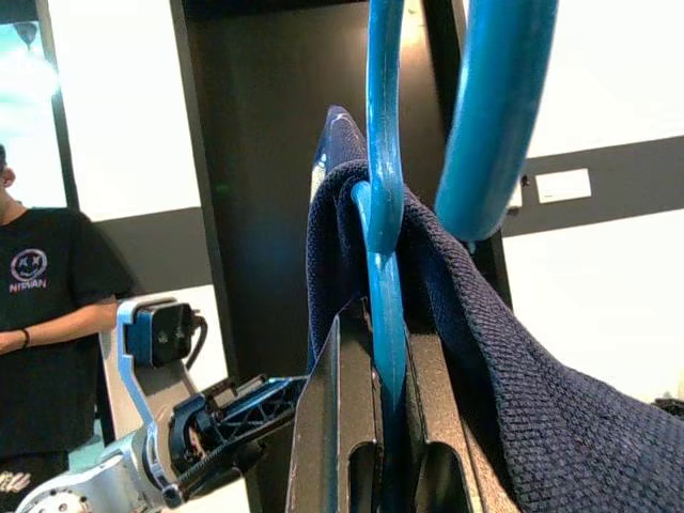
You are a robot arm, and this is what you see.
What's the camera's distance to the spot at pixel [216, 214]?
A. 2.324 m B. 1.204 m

B

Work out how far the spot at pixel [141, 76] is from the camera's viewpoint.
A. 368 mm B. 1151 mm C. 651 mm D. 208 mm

B

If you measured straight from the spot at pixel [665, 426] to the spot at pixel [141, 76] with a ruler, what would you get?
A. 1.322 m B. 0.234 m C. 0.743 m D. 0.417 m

A

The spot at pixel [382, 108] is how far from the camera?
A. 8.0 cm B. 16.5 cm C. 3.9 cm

A

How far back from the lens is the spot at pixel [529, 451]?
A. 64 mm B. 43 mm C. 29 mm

A

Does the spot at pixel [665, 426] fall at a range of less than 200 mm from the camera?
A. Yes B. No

A

